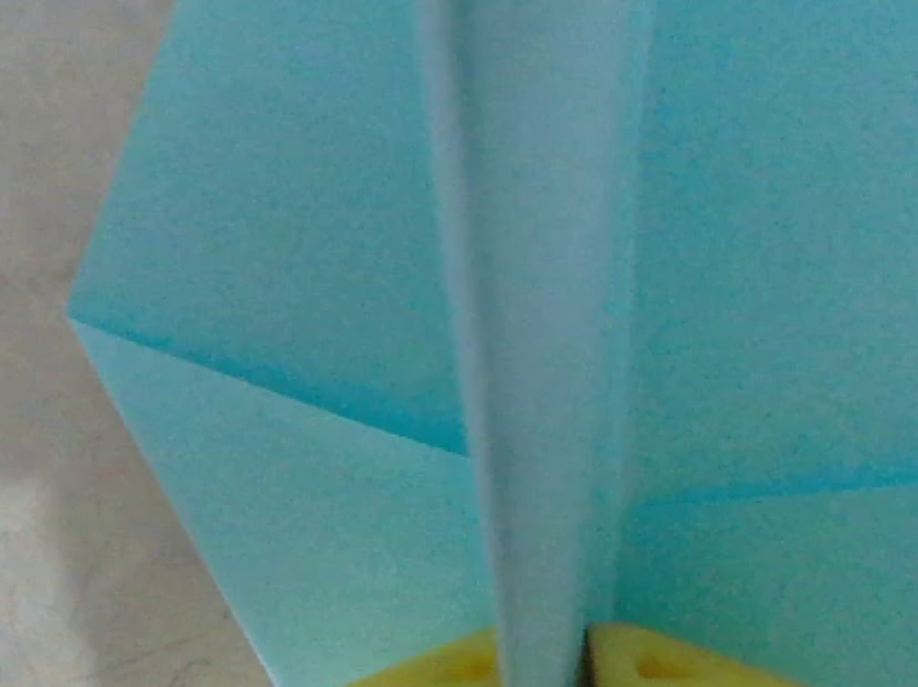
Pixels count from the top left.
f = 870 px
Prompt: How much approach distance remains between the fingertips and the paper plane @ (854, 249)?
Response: 0.015 m

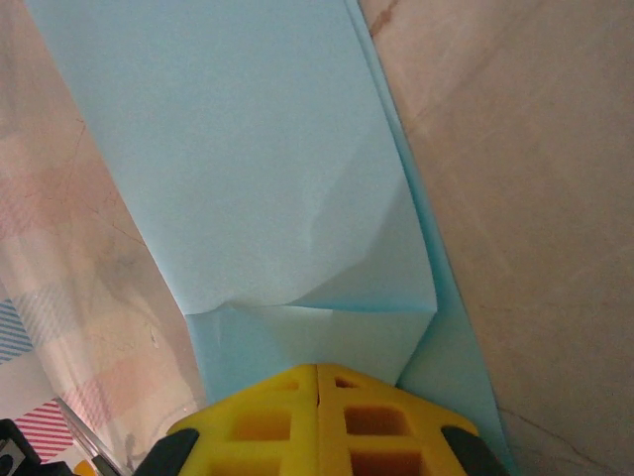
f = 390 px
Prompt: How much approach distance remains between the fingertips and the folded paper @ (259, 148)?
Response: 0.012 m

